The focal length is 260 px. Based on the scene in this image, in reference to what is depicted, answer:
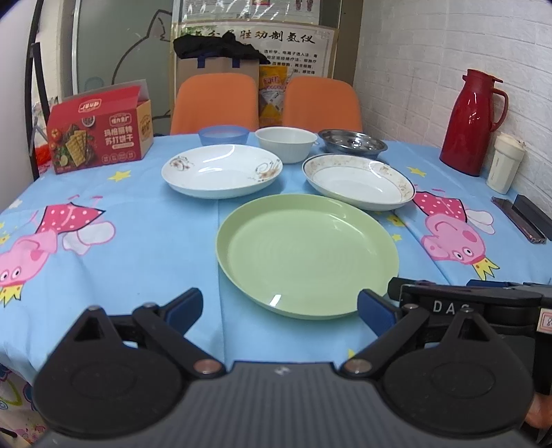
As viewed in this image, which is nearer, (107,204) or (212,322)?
(212,322)

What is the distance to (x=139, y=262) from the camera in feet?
0.727

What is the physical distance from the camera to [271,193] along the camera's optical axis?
0.355m

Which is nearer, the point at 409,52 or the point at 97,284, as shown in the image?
the point at 97,284

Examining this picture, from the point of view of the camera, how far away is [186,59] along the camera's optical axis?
3.266 feet

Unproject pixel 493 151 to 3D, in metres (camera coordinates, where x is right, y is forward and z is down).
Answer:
(0.594, 0.527, -0.222)

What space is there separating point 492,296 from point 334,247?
0.177m

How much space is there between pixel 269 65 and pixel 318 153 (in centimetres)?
104.8

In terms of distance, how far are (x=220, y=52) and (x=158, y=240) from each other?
1.161 m

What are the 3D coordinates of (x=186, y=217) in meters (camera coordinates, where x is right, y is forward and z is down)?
(-0.117, 0.291, -0.014)

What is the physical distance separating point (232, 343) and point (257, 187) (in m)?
0.197

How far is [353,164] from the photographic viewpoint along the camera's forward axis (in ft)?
1.414

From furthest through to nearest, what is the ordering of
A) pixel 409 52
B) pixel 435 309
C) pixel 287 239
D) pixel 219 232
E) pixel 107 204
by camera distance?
pixel 409 52 → pixel 107 204 → pixel 287 239 → pixel 219 232 → pixel 435 309

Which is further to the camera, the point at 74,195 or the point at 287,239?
the point at 74,195

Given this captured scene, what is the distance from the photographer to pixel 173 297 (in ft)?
0.637

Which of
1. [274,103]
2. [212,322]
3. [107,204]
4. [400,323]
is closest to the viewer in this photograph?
[400,323]

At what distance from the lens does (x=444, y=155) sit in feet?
1.939

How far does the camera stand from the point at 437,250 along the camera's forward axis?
0.267m

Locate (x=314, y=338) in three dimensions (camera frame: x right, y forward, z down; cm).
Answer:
(2.2, 17.7, 8.1)

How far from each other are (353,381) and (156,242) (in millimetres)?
249

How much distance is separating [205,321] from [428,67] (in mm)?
1056

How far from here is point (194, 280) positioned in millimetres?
213

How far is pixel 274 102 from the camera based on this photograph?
4.109 feet
